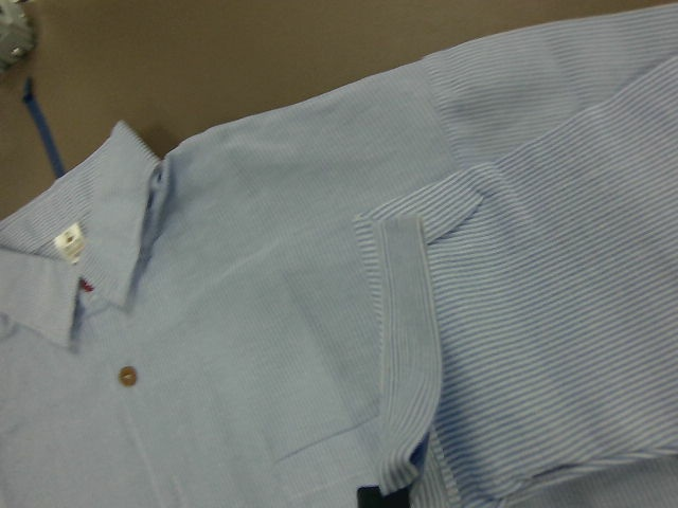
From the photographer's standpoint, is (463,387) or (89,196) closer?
(463,387)

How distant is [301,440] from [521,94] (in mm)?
224

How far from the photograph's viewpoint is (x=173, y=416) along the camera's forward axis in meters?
0.307

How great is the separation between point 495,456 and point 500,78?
0.192 meters

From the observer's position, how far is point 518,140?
256 millimetres

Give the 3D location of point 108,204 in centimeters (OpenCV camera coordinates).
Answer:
(-15.8, -3.2, 33.4)

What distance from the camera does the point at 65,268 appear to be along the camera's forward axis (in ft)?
1.145

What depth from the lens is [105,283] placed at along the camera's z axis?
1.070 ft

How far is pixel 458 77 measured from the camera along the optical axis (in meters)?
0.267

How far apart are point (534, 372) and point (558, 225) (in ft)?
0.240

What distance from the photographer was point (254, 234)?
300 mm

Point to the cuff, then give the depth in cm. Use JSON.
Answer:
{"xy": [403, 349], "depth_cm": 17.5}

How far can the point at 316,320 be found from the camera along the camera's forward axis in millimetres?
281

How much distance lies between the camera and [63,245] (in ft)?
1.152

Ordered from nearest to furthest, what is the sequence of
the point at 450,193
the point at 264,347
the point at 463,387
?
the point at 463,387
the point at 450,193
the point at 264,347

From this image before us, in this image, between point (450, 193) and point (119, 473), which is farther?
point (119, 473)

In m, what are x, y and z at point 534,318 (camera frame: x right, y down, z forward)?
(0.095, 0.032, 0.240)

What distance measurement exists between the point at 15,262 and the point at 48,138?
9.6 centimetres
